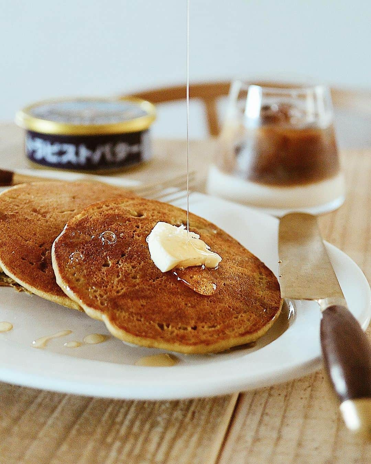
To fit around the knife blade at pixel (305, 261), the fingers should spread 2.5 centimeters.
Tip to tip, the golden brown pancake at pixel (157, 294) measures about 10.8 centimeters.
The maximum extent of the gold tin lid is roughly 10.8 centimeters.
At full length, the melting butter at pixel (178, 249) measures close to 3.7 centimeters.
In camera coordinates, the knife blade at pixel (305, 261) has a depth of 41.0 centimeters.
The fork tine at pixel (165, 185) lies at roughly 54.5 centimeters from the camera.
